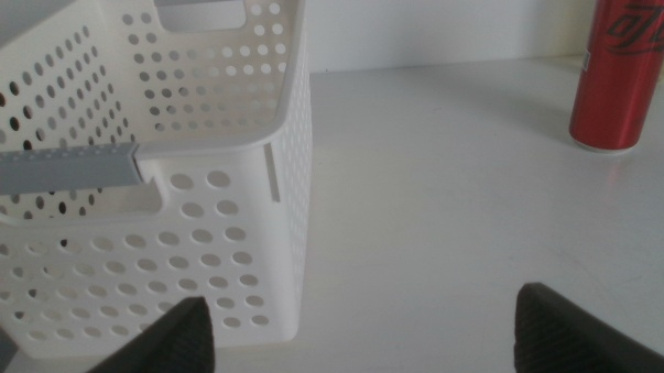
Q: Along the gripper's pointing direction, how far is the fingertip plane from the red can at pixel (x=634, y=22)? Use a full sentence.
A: Ignoring sideways offset, the red can at pixel (x=634, y=22) is ahead of the fingertips along the gripper's axis by 0.269 m.
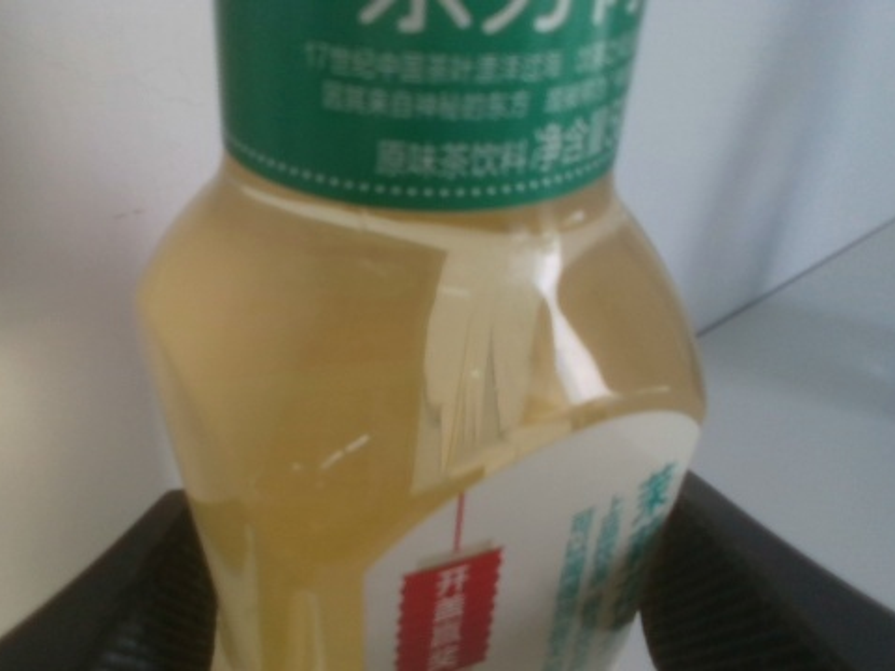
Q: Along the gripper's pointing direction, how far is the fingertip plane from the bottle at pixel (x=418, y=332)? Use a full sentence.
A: Ignoring sideways offset, the bottle at pixel (x=418, y=332) is ahead of the fingertips along the gripper's axis by 0.121 m.
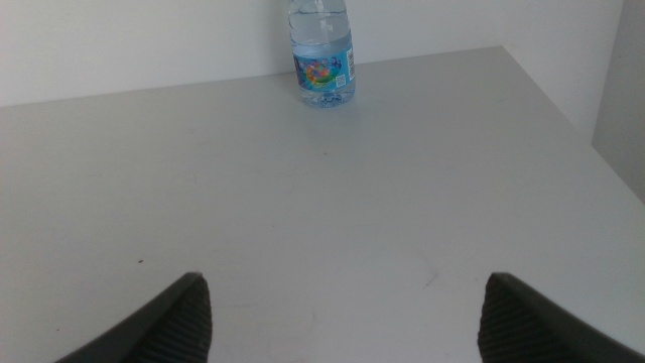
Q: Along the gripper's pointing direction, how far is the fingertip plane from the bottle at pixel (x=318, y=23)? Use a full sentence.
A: Ignoring sideways offset, the bottle at pixel (x=318, y=23) is ahead of the fingertips along the gripper's axis by 0.394 m.
